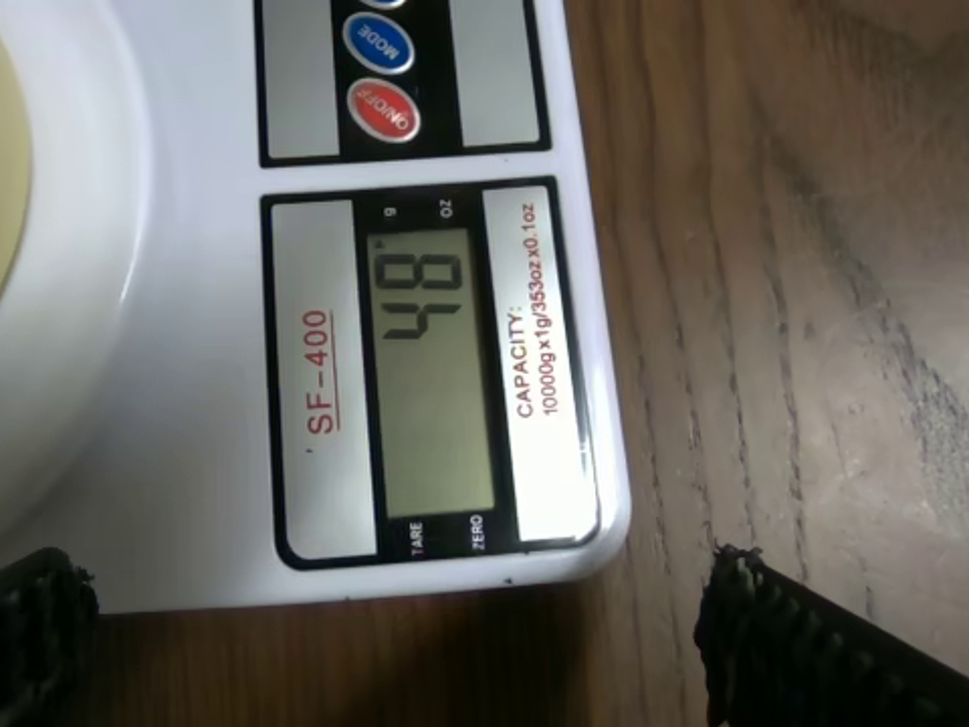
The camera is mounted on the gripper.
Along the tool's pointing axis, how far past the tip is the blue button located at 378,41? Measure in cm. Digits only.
7.4
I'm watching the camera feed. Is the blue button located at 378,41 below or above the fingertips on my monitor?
above
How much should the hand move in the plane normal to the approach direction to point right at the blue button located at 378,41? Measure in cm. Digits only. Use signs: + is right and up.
(-0.4, 7.3)
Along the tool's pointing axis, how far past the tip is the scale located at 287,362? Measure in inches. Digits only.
1.4
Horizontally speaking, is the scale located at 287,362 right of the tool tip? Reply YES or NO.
NO
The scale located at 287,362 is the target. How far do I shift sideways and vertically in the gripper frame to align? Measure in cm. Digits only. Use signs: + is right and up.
(-1.9, 2.1)
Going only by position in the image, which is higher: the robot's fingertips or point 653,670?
the robot's fingertips
